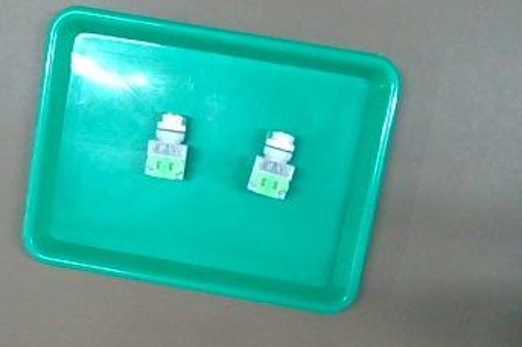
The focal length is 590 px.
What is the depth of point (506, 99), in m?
0.570
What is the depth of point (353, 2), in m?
0.565
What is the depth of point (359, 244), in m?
0.571
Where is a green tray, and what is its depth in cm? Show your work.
Location: (197, 232)
Endpoints: (37, 133), (378, 188)
Span in the image = sqrt((378 - 37)**2 + (188 - 133)**2) = 345 px
Real span ~ 33.6 cm
Distance = focal length * real span / span in the image = 590 * 33.6 / 345 = 57.5 cm
